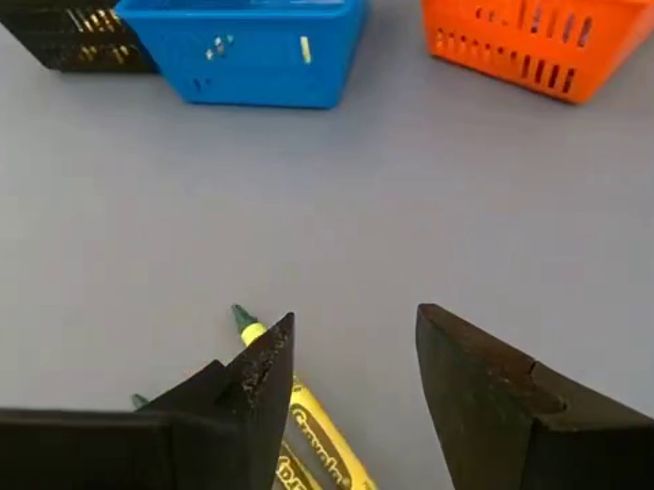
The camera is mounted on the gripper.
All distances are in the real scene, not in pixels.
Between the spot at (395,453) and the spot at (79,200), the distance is 17.8 centimetres.
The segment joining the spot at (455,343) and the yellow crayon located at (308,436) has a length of 6.9 centimetres.
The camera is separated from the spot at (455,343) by 8.1 centimetres.
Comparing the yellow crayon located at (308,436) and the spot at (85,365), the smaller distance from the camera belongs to the yellow crayon located at (308,436).
